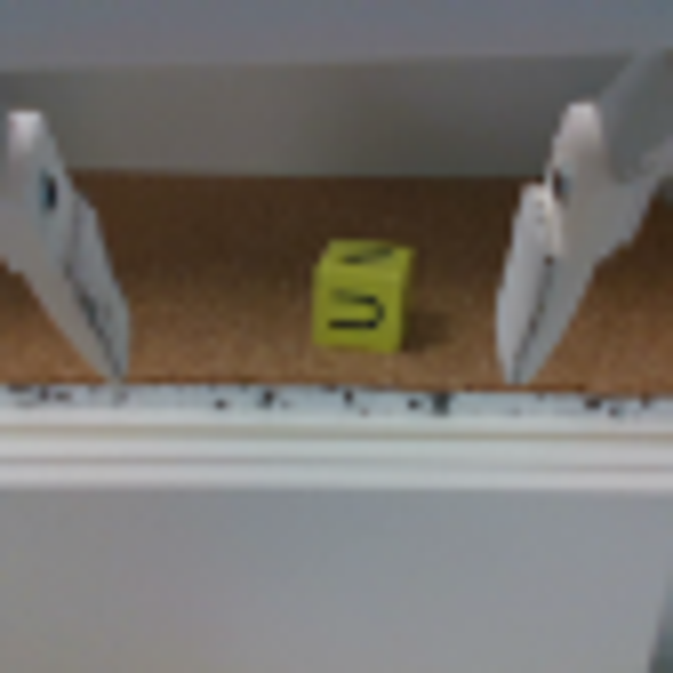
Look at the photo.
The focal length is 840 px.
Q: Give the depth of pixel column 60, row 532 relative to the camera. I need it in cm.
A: 27.2
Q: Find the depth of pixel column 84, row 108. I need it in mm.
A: 583
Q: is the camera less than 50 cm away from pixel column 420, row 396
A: Yes
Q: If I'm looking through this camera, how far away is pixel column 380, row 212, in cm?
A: 51.2
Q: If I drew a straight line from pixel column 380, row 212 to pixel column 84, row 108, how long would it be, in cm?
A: 22.8
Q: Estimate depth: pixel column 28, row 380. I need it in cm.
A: 31.5
